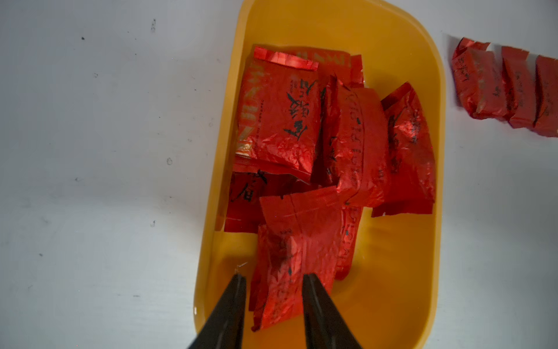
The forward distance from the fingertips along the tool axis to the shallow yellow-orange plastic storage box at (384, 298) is 4.3 centimetres.
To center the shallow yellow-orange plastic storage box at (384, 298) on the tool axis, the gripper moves 9.5 centimetres right and 8.3 centimetres down.
